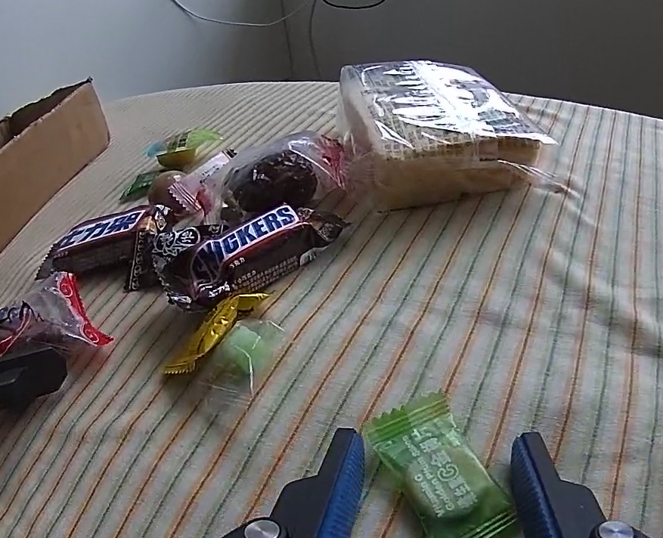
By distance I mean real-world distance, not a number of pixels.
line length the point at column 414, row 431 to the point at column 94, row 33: 61.0 centimetres.
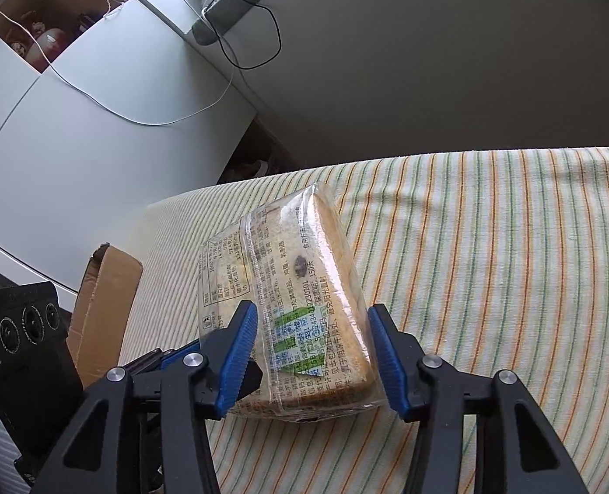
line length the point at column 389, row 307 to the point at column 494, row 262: 5.7 centimetres.
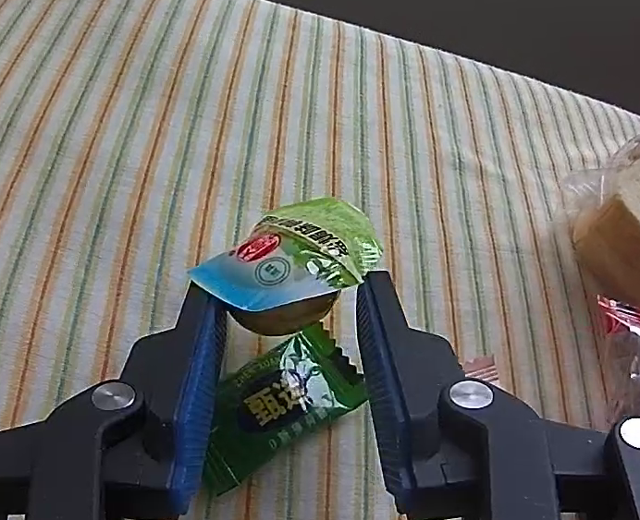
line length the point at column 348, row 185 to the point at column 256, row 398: 7.8 centimetres.
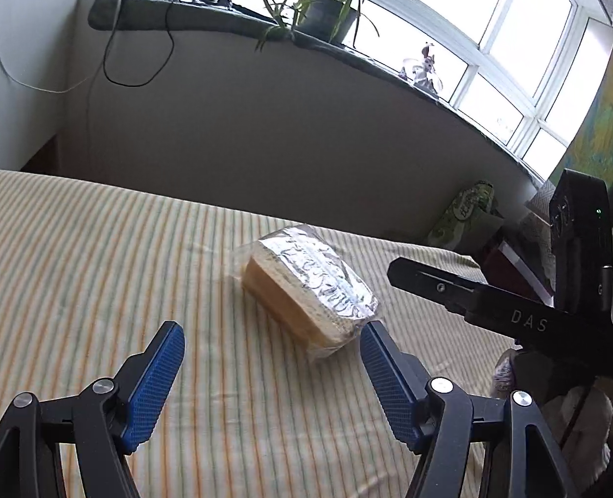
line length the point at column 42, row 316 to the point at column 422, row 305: 37.2 centimetres.
